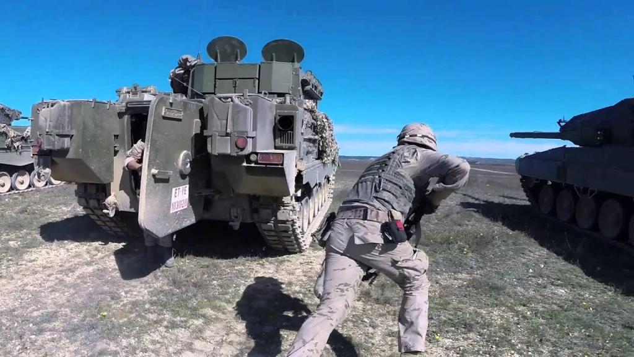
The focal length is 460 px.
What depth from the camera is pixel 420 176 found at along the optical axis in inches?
128

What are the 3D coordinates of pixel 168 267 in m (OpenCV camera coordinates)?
(-1.75, 1.05, 5.48)

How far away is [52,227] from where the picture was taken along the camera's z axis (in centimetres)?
746

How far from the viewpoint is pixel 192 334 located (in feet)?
12.3

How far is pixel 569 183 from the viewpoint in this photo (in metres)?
9.63

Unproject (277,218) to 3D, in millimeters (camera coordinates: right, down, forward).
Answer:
(-481, 481, 5598)

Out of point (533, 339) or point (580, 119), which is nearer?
point (533, 339)

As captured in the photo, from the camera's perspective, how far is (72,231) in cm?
727

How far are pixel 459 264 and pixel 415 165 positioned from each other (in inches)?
129

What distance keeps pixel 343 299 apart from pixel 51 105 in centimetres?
424

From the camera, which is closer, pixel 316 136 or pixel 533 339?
pixel 533 339

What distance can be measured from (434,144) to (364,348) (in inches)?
64.2

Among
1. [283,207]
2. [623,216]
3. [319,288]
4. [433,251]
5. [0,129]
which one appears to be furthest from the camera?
[0,129]

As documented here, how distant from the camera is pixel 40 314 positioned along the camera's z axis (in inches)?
159

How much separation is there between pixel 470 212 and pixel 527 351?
7.07 metres

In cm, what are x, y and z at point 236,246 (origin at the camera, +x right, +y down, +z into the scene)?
(-117, 99, 670)

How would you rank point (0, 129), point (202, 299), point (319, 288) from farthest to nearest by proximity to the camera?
point (0, 129) → point (202, 299) → point (319, 288)

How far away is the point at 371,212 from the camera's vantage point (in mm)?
3049

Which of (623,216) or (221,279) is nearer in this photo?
(221,279)

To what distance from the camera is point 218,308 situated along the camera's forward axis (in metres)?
4.31

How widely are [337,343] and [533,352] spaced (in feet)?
4.94

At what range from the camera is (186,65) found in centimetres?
761

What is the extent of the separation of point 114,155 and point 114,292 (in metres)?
1.76
